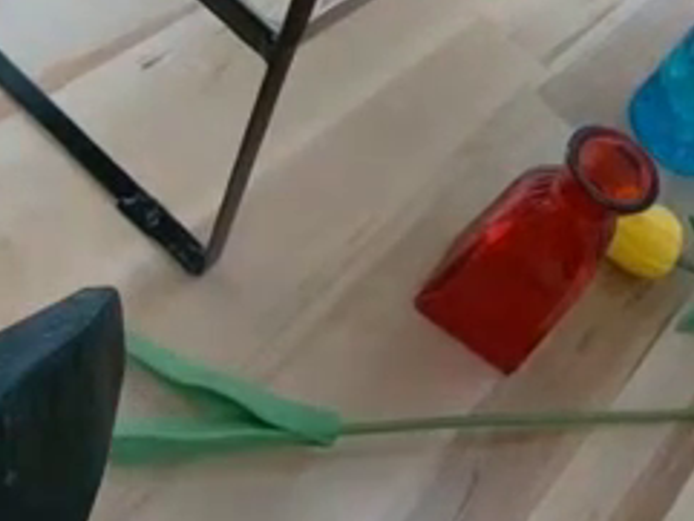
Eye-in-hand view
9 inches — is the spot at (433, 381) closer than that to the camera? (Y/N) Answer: N
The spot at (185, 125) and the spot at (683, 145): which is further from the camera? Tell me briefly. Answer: The spot at (683, 145) is deeper.
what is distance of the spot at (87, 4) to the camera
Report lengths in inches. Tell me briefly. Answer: About 17.1 inches from the camera.
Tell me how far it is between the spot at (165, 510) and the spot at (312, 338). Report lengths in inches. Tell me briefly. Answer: About 3.5 inches apart.
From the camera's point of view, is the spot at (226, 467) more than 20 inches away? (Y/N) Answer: N
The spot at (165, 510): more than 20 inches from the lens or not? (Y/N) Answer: N
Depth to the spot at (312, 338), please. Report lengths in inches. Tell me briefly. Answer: Around 15.3 inches.
